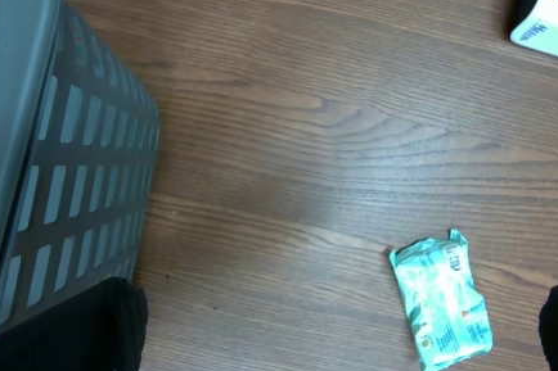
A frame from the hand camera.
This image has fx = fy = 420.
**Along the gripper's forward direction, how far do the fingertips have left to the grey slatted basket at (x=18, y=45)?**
0.064 m

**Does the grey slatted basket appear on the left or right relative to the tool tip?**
left

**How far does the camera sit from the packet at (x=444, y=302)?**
0.385 m

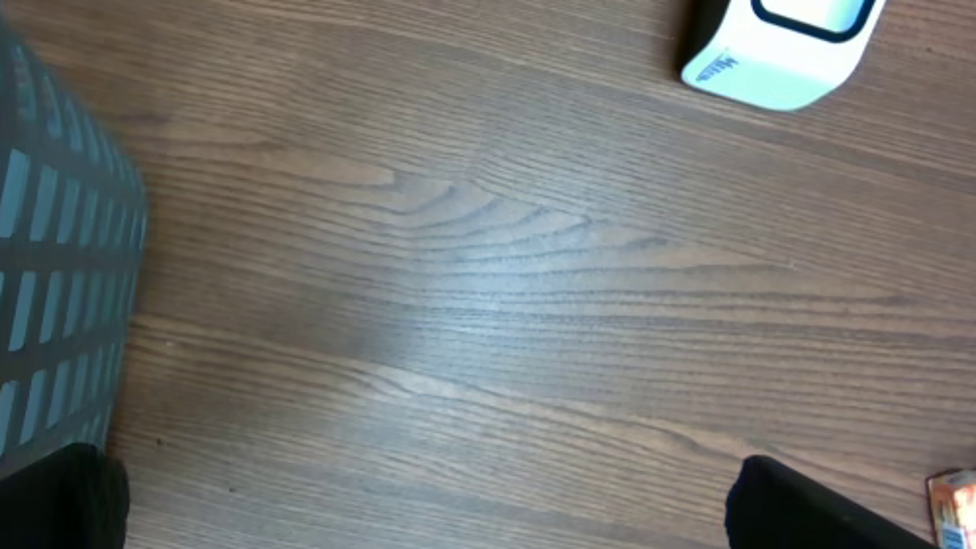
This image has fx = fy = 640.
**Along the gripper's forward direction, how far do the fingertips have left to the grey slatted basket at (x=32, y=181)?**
0.120 m

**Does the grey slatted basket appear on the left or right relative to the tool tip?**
left

